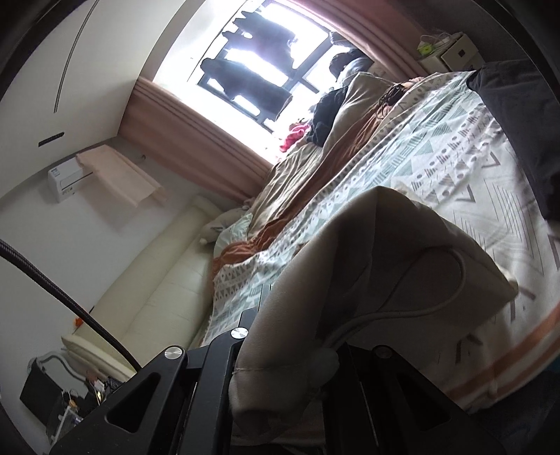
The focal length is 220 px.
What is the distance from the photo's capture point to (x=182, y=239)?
5.464ft

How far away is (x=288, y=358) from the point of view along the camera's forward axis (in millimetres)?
65

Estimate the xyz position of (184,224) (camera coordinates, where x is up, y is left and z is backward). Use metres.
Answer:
(0.110, 0.808, -1.796)

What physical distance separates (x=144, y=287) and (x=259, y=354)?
4.687 feet

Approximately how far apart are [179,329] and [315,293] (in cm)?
129.0

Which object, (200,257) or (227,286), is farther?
(200,257)

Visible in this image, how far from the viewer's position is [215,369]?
6.7 cm

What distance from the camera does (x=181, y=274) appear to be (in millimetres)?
1390

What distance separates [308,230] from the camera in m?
0.693

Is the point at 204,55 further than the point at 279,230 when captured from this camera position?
Yes

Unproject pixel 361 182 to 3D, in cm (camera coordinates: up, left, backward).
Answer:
(15.5, -23.5, -57.8)

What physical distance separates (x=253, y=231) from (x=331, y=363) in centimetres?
131.6

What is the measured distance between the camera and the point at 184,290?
1.310 m

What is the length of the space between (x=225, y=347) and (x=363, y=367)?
5.6 cm

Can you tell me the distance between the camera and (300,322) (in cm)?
6.9

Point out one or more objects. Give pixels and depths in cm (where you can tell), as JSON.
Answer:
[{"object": "dark cushion", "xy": [521, 111]}, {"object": "bedspread", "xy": [455, 157]}, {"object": "cream headboard", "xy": [164, 291], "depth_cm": 122.4}, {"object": "wall air conditioner", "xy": [66, 183]}]

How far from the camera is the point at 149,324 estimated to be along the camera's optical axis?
1.010 m

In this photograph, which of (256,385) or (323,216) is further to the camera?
(323,216)
